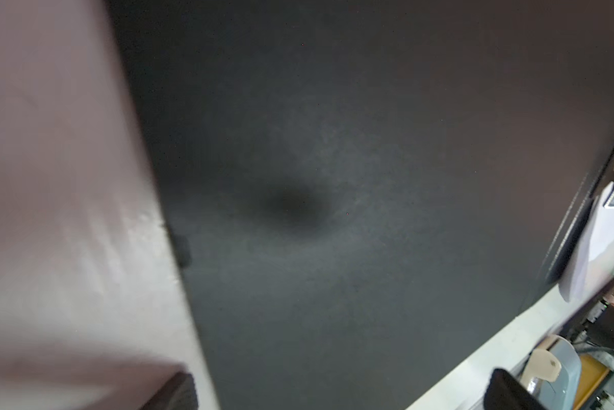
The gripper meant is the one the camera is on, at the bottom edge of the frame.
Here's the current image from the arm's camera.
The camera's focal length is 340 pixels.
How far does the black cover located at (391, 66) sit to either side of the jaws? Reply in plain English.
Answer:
Roughly 14 millimetres to the right for the black cover located at (391, 66).
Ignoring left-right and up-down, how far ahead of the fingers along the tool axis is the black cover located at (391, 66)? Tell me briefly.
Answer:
23 millimetres ahead.
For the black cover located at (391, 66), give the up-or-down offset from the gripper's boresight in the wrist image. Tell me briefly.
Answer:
I'd say 78 millimetres up.
